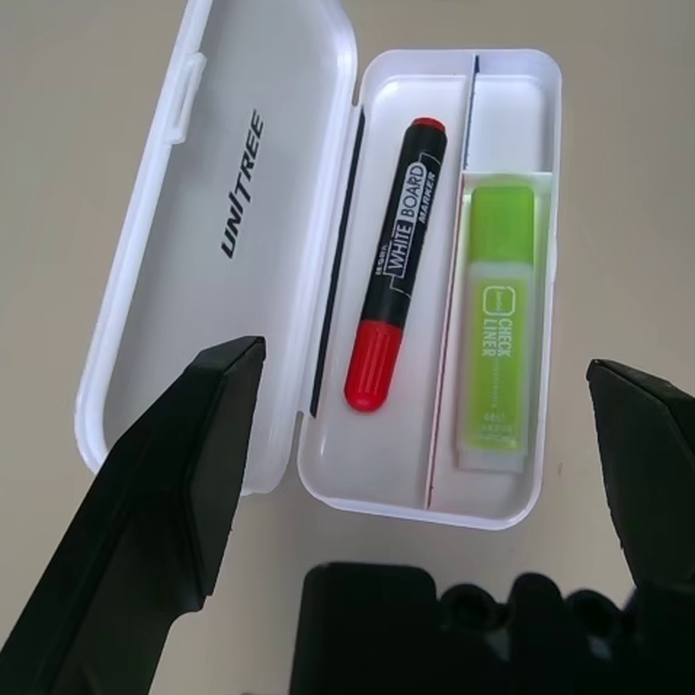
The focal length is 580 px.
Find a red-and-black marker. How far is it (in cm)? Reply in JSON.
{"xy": [377, 346], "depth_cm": 21.7}
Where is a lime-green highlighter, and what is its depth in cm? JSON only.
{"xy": [496, 367], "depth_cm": 20.9}
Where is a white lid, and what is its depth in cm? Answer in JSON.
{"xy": [274, 99], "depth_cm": 21.1}
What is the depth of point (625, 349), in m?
0.21
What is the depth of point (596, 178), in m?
0.24
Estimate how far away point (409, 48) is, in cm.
27.5
